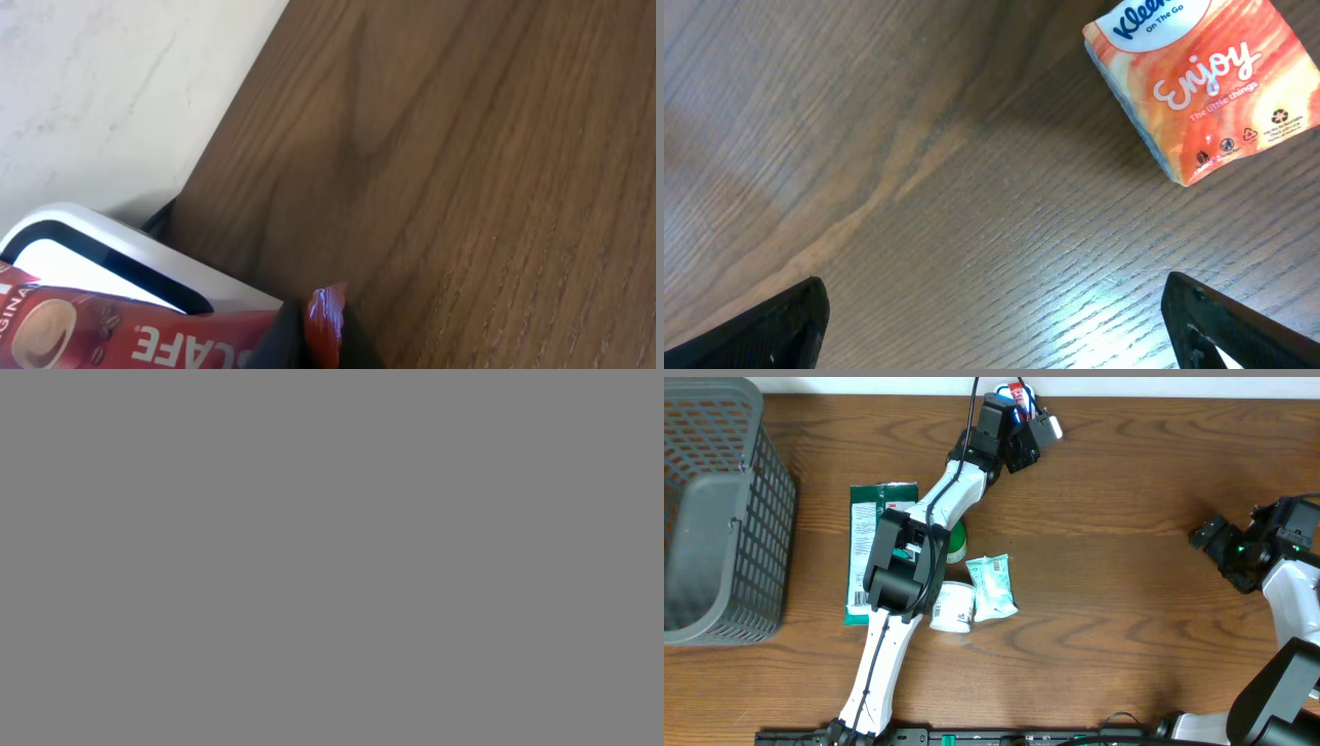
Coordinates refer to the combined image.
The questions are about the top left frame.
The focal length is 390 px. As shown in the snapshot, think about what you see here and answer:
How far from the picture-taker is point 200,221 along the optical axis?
0.22 metres

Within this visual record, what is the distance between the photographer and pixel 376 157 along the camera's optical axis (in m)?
0.18

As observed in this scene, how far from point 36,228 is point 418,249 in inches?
5.45

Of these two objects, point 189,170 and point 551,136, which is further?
point 189,170

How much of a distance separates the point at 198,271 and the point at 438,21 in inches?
6.67

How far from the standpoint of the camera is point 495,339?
135 mm

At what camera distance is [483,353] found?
0.14 meters

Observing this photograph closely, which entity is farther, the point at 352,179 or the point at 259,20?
the point at 259,20

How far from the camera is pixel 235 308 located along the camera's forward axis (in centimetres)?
10.8

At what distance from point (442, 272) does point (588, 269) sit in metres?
0.05

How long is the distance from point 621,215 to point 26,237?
20.0 cm

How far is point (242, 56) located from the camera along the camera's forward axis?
24.6 centimetres

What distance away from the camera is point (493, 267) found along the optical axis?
144 mm

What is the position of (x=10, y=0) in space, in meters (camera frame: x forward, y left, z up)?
(0.152, 0.131, 0.076)

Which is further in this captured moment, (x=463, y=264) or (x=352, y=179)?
(x=352, y=179)

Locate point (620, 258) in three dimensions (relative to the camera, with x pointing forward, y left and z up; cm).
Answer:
(12.9, -9.5, -2.4)

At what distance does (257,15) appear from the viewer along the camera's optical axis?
0.25 meters
